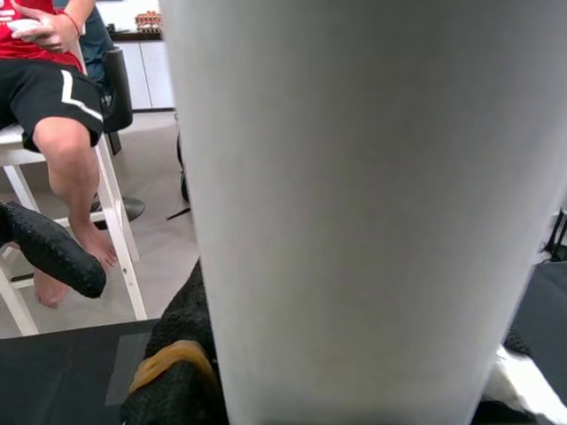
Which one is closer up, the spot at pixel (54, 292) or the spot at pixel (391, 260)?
the spot at pixel (391, 260)
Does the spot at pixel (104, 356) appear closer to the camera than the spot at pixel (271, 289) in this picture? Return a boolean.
false
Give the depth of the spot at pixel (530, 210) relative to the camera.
5.5 cm
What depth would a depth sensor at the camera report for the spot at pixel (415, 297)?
5.6 cm
